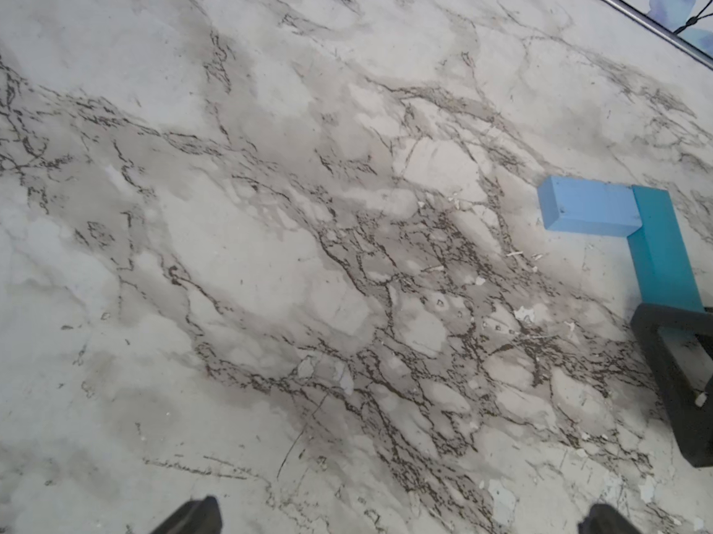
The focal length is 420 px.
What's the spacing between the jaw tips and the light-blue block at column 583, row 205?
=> 21.4 cm
